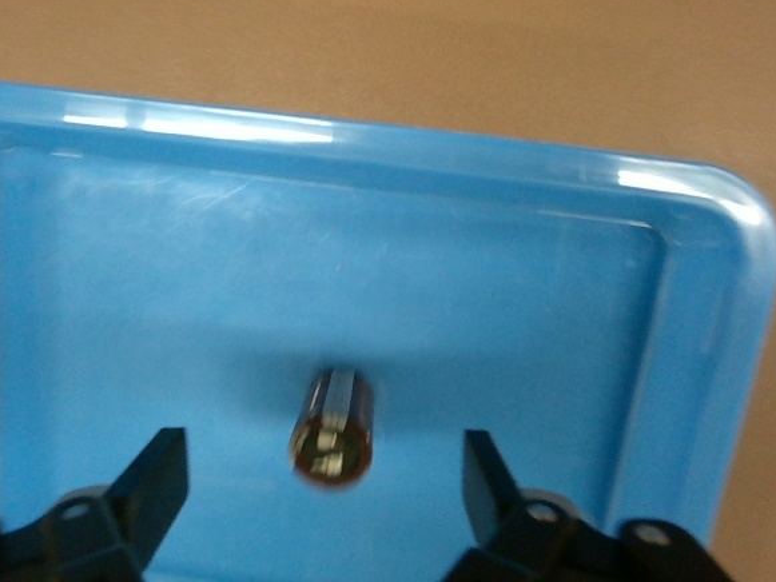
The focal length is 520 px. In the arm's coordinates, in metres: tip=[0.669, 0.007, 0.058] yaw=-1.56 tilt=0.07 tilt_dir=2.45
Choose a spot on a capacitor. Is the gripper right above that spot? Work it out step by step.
Capacitor: at (333, 429)
Where the gripper would land: (328, 443)
Error right in the image ≈ 0.002 m
Error up in the image ≈ 0.004 m
Image right, in the arm's axes = (cos(yaw), sin(yaw)) = (cos(-1.56), sin(-1.56)) = (0.011, -1.000)
Image up, in the arm's axes = (-sin(yaw), cos(yaw)) = (1.000, 0.011)
Move = error right * image right + error up * image up = 0.002 * (0.011, -1.000) + 0.004 * (1.000, 0.011) = (0.004, -0.002) m
Goal = tip + move = (0.669, 0.007) + (0.004, -0.002) = (0.673, 0.005) m
Length of the move = sqrt(0.004^2 + (-0.002)^2) = 0.004 m
Lined up (within 0.02 m)? 0.004 < 0.02, so yes
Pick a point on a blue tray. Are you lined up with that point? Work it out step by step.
Blue tray: at (526, 288)
Where the gripper would land: (328, 443)
Error right in the image ≈ 0.078 m
Error up in the image ≈ 0.044 m
Image right, in the arm's axes = (cos(yaw), sin(yaw)) = (cos(-1.56), sin(-1.56)) = (0.011, -1.000)
Image up, in the arm's axes = (-sin(yaw), cos(yaw)) = (1.000, 0.011)
Move = error right * image right + error up * image up = 0.078 * (0.011, -1.000) + 0.044 * (1.000, 0.011) = (0.045, -0.078) m
Goal = tip + move = (0.669, 0.007) + (0.045, -0.078) = (0.714, -0.071) m
Length of the move = sqrt(0.045^2 + (-0.078)^2) = 0.090 m
Lined up (within 0.02 m)? 0.090 >= 0.02, so no
